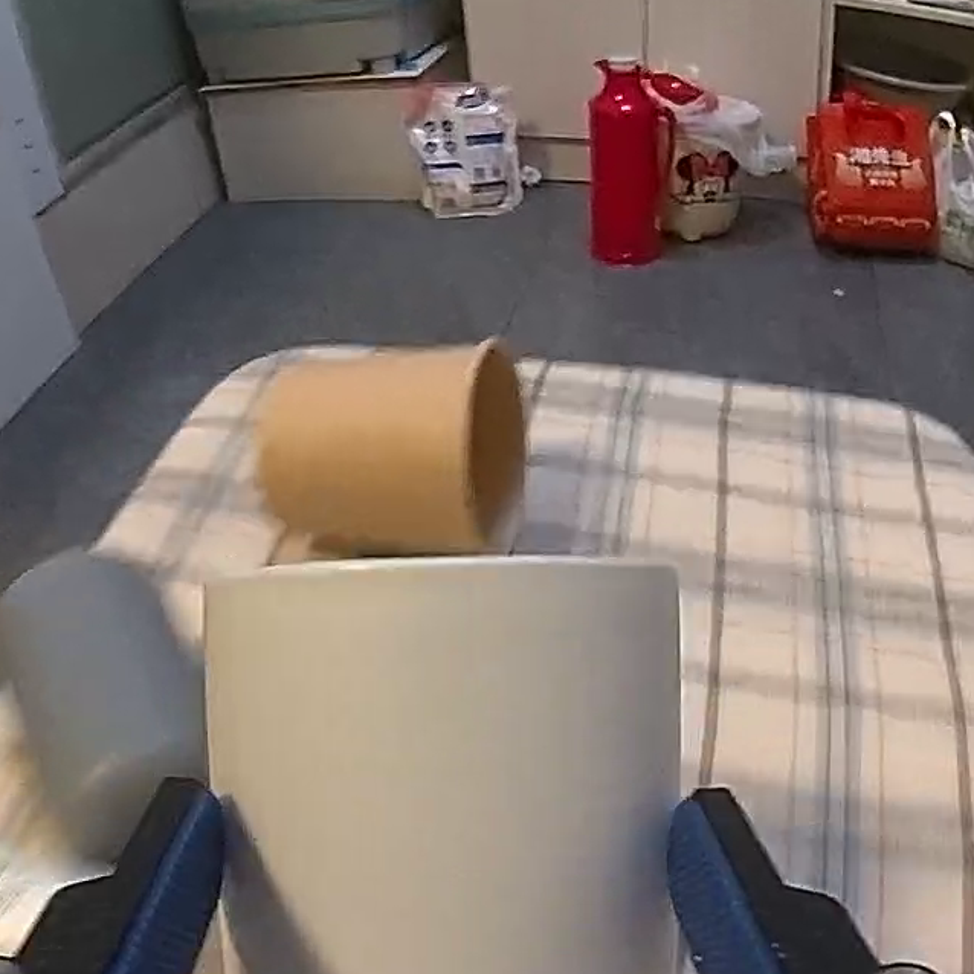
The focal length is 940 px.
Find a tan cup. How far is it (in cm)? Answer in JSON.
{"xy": [393, 451], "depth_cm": 33.6}
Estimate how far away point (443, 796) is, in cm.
9.9
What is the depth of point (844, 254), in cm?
156.8
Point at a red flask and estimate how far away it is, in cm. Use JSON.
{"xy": [631, 127], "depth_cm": 140.4}
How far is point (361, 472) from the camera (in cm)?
34.4
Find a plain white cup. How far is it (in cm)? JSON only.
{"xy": [445, 747], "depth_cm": 10.0}
